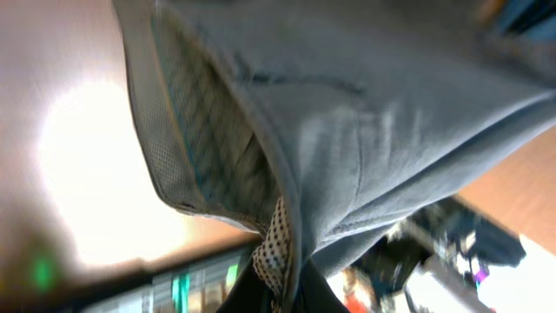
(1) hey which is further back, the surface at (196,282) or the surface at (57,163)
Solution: the surface at (196,282)
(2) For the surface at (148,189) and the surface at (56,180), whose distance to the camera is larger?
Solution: the surface at (148,189)
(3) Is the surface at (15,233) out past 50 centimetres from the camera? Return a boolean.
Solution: false
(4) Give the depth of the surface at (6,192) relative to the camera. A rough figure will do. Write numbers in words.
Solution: twenty-one centimetres
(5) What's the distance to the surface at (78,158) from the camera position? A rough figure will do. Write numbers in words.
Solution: twenty-two centimetres
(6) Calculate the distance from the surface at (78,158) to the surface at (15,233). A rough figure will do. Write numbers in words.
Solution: eight centimetres
